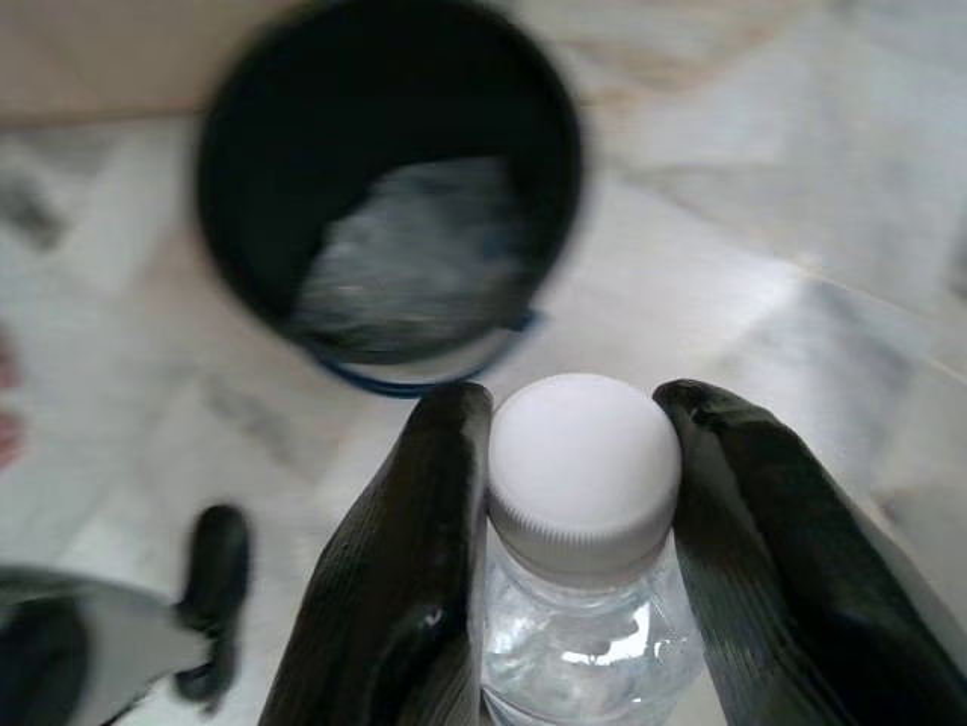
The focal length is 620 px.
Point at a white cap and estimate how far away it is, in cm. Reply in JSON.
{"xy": [585, 454], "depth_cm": 8.6}
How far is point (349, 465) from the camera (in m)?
0.684
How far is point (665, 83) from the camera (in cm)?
80.1
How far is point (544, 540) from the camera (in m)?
0.081
